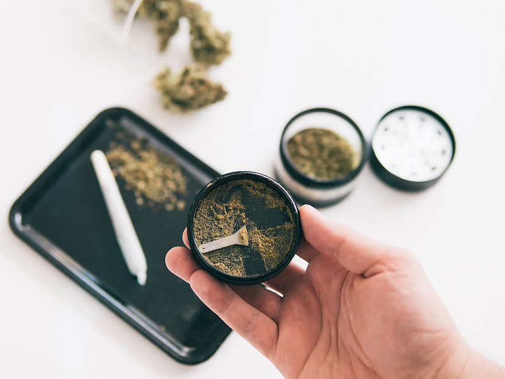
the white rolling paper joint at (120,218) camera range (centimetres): 39.8
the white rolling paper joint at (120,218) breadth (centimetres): 1.3
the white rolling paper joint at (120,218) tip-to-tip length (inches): 3.9
